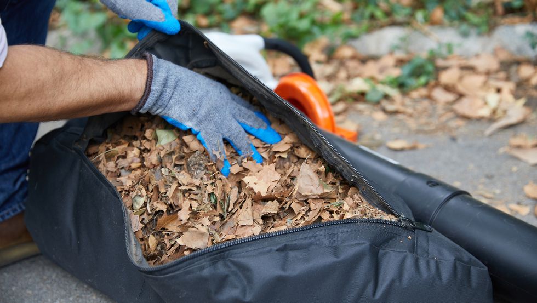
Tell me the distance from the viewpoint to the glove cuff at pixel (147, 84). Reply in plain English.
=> The depth of the glove cuff at pixel (147, 84) is 97.1cm.
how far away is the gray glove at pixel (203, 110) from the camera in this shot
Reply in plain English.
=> The z-distance from the camera to the gray glove at pixel (203, 110) is 100.2cm.
